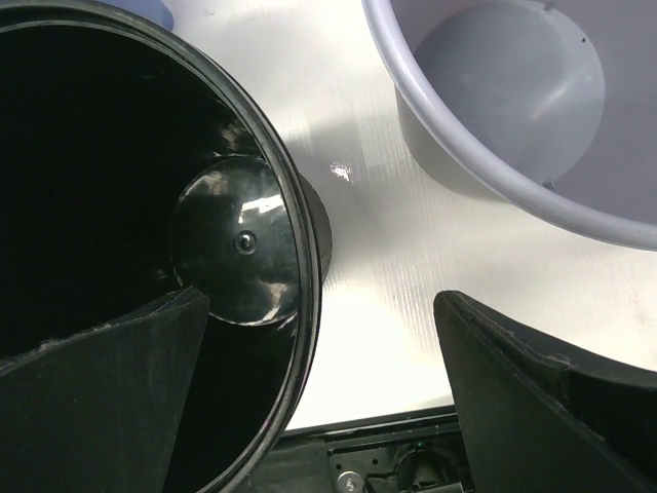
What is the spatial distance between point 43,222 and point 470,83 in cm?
38.9

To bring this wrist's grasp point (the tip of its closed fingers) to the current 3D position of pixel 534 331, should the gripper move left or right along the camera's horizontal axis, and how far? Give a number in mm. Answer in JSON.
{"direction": "right", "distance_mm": 54}

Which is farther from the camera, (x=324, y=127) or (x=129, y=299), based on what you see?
(x=324, y=127)

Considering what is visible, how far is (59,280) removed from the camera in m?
0.301

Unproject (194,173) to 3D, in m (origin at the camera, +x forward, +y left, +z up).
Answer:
(0.426, 0.139, 0.075)

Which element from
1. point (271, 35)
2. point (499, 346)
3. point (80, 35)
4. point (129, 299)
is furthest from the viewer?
point (271, 35)

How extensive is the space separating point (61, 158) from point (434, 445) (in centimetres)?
41.7

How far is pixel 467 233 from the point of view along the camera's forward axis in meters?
0.409

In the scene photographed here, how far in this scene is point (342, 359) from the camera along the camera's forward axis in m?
0.433

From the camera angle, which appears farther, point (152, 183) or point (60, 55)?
point (152, 183)

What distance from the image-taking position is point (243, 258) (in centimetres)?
43.8

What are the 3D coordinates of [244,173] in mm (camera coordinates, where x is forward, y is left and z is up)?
(431, 87, 75)

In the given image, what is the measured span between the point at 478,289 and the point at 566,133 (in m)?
0.173

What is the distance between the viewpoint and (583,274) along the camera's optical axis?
398mm

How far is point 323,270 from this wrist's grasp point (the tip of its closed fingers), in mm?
268

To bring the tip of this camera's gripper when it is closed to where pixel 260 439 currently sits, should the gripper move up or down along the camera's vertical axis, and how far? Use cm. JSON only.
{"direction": "down", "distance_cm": 6.2}

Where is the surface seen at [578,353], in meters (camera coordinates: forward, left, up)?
(0.085, -0.053, -0.023)

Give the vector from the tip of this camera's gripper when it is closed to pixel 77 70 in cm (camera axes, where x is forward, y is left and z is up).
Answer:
(5.8, 12.7, 10.8)

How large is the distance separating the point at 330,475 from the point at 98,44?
448 mm

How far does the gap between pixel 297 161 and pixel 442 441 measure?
0.328 meters

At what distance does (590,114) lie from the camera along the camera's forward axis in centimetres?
38.1

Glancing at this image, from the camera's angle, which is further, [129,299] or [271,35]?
[271,35]

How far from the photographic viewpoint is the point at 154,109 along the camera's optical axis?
268 millimetres

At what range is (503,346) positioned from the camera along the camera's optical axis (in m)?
0.093

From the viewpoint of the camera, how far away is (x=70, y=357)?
77 mm

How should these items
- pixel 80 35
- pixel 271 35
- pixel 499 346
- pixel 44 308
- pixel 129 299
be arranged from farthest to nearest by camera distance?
pixel 271 35 > pixel 129 299 > pixel 44 308 > pixel 80 35 > pixel 499 346

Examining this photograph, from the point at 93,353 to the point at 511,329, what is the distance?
0.311 feet
